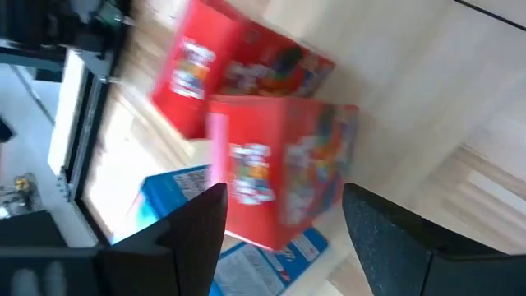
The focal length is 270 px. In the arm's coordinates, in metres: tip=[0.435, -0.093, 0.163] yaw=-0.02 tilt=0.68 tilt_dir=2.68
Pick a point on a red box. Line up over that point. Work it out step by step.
Red box: pixel (282, 138)
Spot straight below the gripper: (372, 164)
Error right in the image ≈ -0.006 m
Error up in the image ≈ 0.023 m
Image right, in the arm's axes = (cos(yaw), sin(yaw)) = (cos(-0.02), sin(-0.02)) = (1.000, -0.020)
Image up, in the arm's axes = (-sin(yaw), cos(yaw)) = (0.020, 1.000)
Move = error right × image right + error up × image up = -0.006 × (1.000, -0.020) + 0.023 × (0.020, 1.000) = (-0.006, 0.023) m
New position = tip + move = (0.435, -0.093) + (-0.006, 0.023) = (0.429, -0.070) m
Distance to move = √((-0.006)² + 0.023²) = 0.024 m
Lined up to begin with (within 0.02 m)? 0.024 ≥ 0.02, so no
